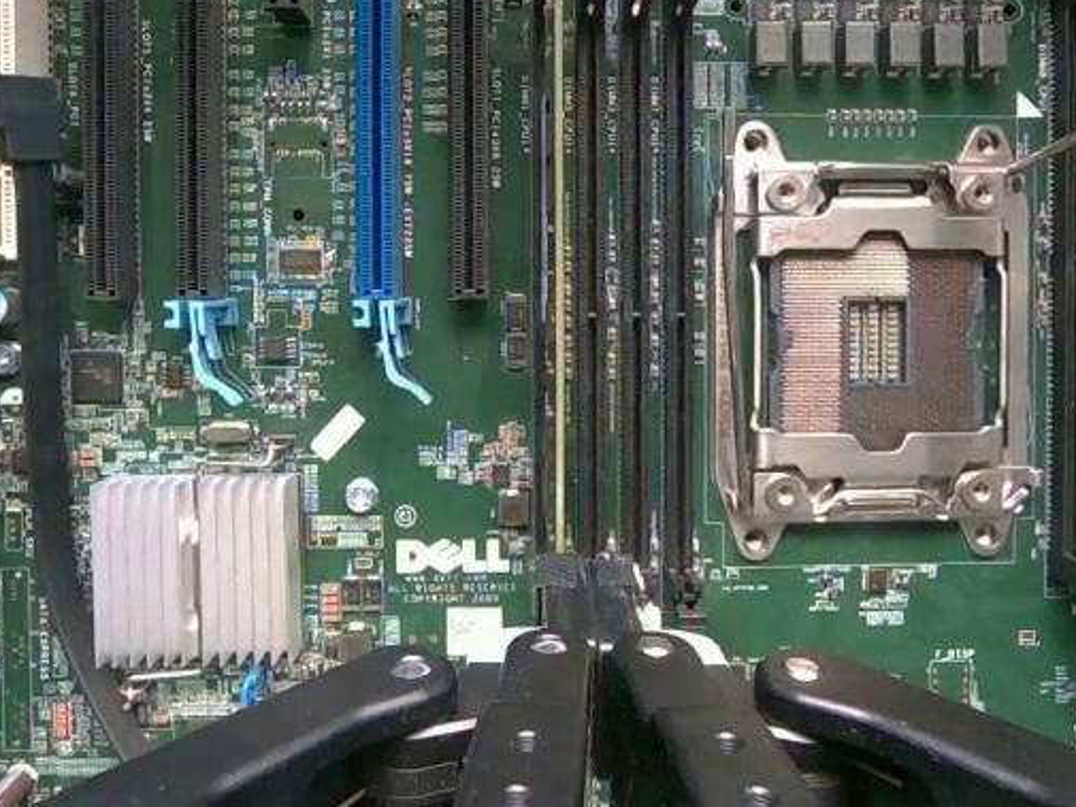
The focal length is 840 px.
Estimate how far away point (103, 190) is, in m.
0.189
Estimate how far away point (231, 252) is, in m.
0.196
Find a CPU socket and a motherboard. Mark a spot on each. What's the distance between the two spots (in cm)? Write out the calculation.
CPU socket: at (874, 339), depth: about 19.8 cm
Motherboard: at (425, 424), depth: about 19.8 cm
Offset across the image: about 10.8 cm
Depth offset = 19.8 - 19.8 = 0.0 cm
Distance = sqrt(offset across the image^2 + depth offset^2) = sqrt(10.8^2 + 0.0^2) = 10.8 cm
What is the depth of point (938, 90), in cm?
20.0
